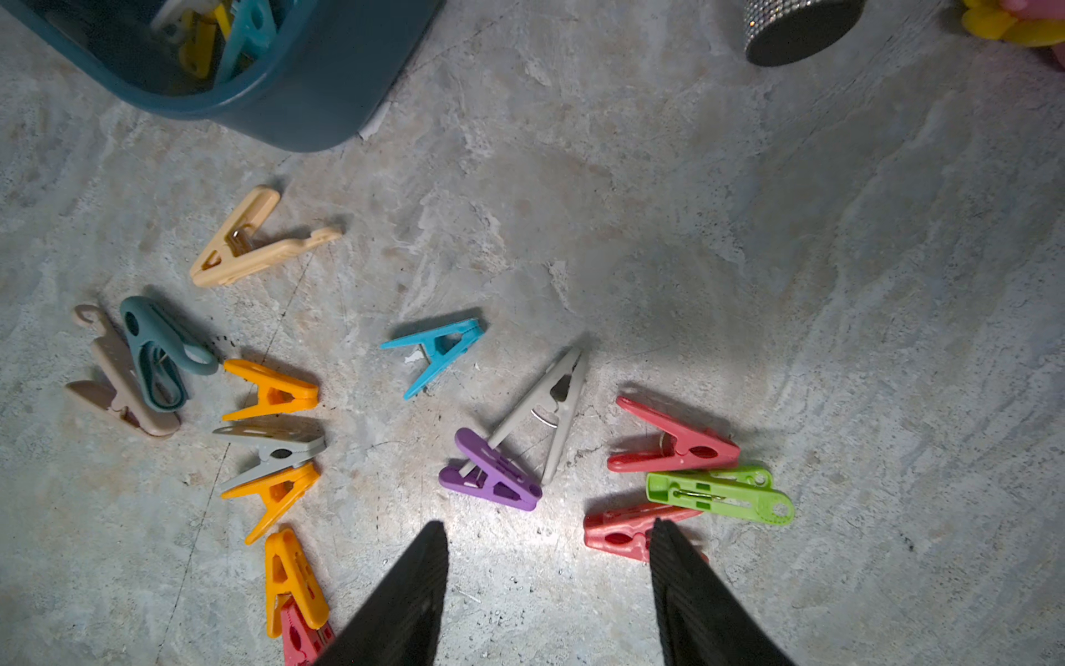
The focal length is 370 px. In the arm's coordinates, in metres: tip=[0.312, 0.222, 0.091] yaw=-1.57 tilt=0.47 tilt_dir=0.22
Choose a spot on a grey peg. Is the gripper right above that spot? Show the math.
Grey peg: pixel (547, 403)
Spot straight below the gripper: (557, 449)
Error right in the picture: about -0.004 m
Error up in the picture: about 0.019 m
Picture right, in the arm's axes = (cos(yaw), sin(yaw)) = (cos(-1.57), sin(-1.57)) = (0.001, -1.000)
Picture up, in the arm's axes = (-sin(yaw), cos(yaw)) = (1.000, 0.001)
Move = error right * picture right + error up * picture up = -0.004 * (0.001, -1.000) + 0.019 * (1.000, 0.001) = (0.019, 0.004) m
Goal = tip + move = (0.312, 0.222) + (0.019, 0.004) = (0.331, 0.226) m
Length of the move = sqrt(0.019^2 + 0.004^2) = 0.019 m
Lined up (within 0.02 m)? 0.019 < 0.02, so yes
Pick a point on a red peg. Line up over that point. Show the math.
Red peg: pixel (622, 528)
Spot straight below the gripper: (557, 449)
Error right in the picture: about 0.029 m
Error up in the picture: about -0.033 m
Picture right, in the arm's axes = (cos(yaw), sin(yaw)) = (cos(-1.57), sin(-1.57)) = (0.001, -1.000)
Picture up, in the arm's axes = (-sin(yaw), cos(yaw)) = (1.000, 0.001)
Move = error right * picture right + error up * picture up = 0.029 * (0.001, -1.000) + (-0.033) * (1.000, 0.001) = (-0.033, -0.029) m
Goal = tip + move = (0.312, 0.222) + (-0.033, -0.029) = (0.279, 0.193) m
Length of the move = sqrt((-0.033)^2 + (-0.029)^2) = 0.044 m
Already lined up (within 0.02 m)? 0.044 >= 0.02, so no
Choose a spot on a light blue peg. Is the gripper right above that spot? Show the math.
Light blue peg: pixel (437, 352)
Spot straight below the gripper: (557, 449)
Error right in the picture: about -0.057 m
Error up in the picture: about 0.039 m
Picture right, in the arm's axes = (cos(yaw), sin(yaw)) = (cos(-1.57), sin(-1.57)) = (0.001, -1.000)
Picture up, in the arm's axes = (-sin(yaw), cos(yaw)) = (1.000, 0.001)
Move = error right * picture right + error up * picture up = -0.057 * (0.001, -1.000) + 0.039 * (1.000, 0.001) = (0.039, 0.057) m
Goal = tip + move = (0.312, 0.222) + (0.039, 0.057) = (0.351, 0.279) m
Length of the move = sqrt(0.039^2 + 0.057^2) = 0.069 m
Lined up (within 0.02 m)? 0.069 >= 0.02, so no
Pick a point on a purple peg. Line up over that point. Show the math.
Purple peg: pixel (493, 475)
Spot straight below the gripper: (557, 449)
Error right in the picture: about -0.029 m
Error up in the picture: about -0.013 m
Picture right, in the arm's axes = (cos(yaw), sin(yaw)) = (cos(-1.57), sin(-1.57)) = (0.001, -1.000)
Picture up, in the arm's axes = (-sin(yaw), cos(yaw)) = (1.000, 0.001)
Move = error right * picture right + error up * picture up = -0.029 * (0.001, -1.000) + (-0.013) * (1.000, 0.001) = (-0.013, 0.029) m
Goal = tip + move = (0.312, 0.222) + (-0.013, 0.029) = (0.299, 0.251) m
Length of the move = sqrt((-0.013)^2 + 0.029^2) = 0.032 m
Already lined up (within 0.02 m)? 0.032 >= 0.02, so no
